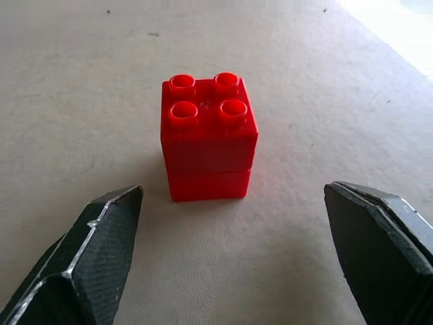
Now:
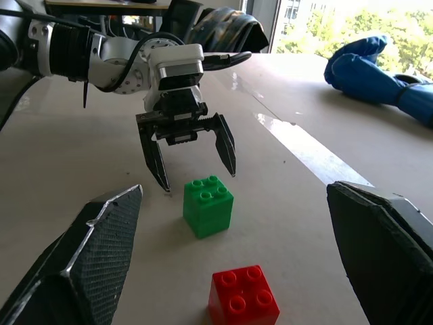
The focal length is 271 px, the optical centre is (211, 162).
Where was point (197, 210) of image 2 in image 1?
moved
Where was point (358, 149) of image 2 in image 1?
out of view
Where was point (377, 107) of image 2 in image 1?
out of view
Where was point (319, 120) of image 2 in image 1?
out of view
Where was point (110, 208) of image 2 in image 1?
on the gripper
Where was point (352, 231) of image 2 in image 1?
on the gripper
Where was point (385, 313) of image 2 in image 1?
on the gripper
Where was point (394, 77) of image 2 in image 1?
out of view
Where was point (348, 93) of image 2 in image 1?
out of view
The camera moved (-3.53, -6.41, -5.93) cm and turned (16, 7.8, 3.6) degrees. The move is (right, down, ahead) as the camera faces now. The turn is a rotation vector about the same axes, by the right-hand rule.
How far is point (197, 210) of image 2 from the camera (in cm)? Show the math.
Match in image 1: it moved, so can't triangulate
Estimated depth ~ 21.7 cm
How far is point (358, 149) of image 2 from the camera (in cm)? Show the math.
Match in image 1: out of view, so can't triangulate
Estimated depth ~ 38.6 cm
